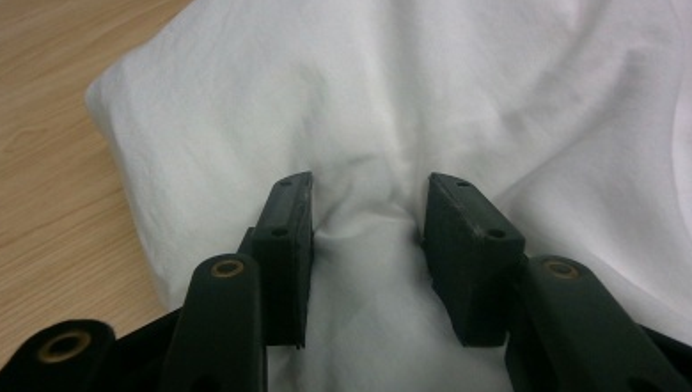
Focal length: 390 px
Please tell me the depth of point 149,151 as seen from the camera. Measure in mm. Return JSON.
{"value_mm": 110}
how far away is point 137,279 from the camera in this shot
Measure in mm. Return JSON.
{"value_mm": 150}
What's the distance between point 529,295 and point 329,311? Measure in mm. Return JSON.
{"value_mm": 49}
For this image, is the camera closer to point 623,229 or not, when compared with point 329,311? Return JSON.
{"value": false}
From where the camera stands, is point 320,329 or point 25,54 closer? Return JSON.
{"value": "point 320,329"}
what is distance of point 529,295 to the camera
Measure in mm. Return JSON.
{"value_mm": 67}
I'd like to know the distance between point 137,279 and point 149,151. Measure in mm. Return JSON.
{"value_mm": 67}
